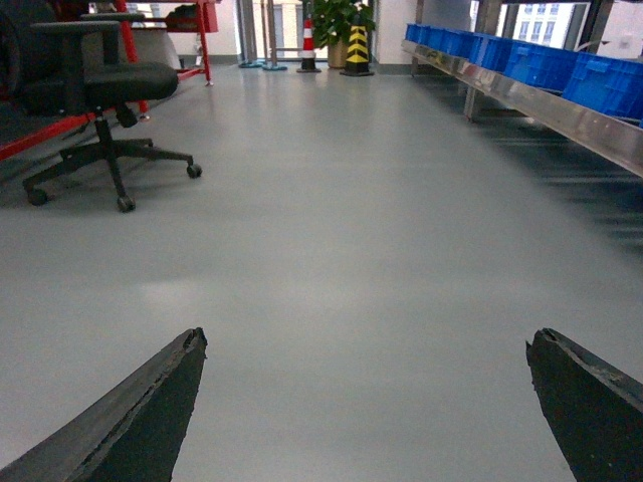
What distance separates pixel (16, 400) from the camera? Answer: Roughly 0.779 metres
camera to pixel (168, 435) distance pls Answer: Roughly 0.084 metres
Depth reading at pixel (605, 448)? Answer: Roughly 0.076 metres
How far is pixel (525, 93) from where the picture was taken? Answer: Roughly 1.605 metres
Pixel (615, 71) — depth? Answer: Roughly 1.215 metres
